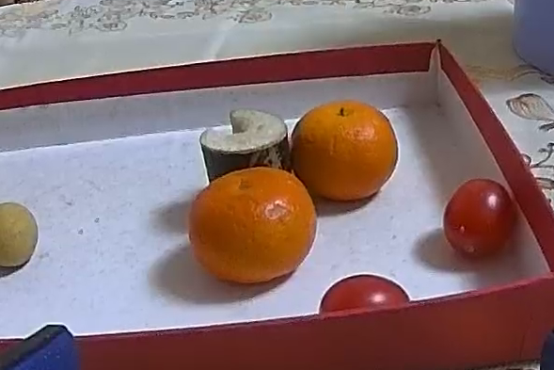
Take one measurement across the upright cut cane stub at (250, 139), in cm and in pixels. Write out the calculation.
Physical span ≈ 3.4 cm
Endpoints: (200, 148), (288, 134)
Span in pixels = √((288 − 200)² + (148 − 134)²) = 89 px
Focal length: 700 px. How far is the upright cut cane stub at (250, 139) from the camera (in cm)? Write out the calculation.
Depth = focal length × physical span ÷ span in pixels = 700 × 3.4 ÷ 89 = 26.7 cm
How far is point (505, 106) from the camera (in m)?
0.354
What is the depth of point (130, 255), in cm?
26.6
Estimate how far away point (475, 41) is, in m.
0.447
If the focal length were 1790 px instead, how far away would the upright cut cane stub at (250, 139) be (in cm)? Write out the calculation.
Depth = focal length × physical span ÷ span in pixels = 1790 × 3.4 ÷ 89 = 68.4 cm
